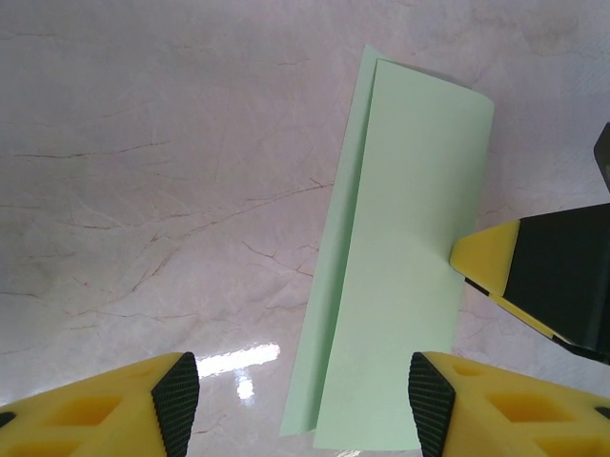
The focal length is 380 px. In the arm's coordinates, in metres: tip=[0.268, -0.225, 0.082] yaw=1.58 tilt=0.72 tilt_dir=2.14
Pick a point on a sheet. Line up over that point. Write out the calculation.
Sheet: at (400, 257)
Going straight down, the gripper lands at: (201, 309)
Offset right in the image: about 0.114 m
Offset up in the image: about 0.008 m
Image right, in the arm's axes = (cos(yaw), sin(yaw)) = (cos(1.58), sin(1.58)) = (-0.009, 1.000)
Image up, in the arm's axes = (-sin(yaw), cos(yaw)) = (-1.000, -0.009)
Move = offset right * image right + offset up * image up = 0.114 * (-0.009, 1.000) + 0.008 * (-1.000, -0.009) = (-0.009, 0.114) m
Target = tip + move = (0.268, -0.225) + (-0.009, 0.114) = (0.259, -0.111) m
Length of the move = sqrt((-0.009)^2 + 0.114^2) = 0.114 m
Lined up to begin with (within 0.02 m)? 0.114 >= 0.02, so no
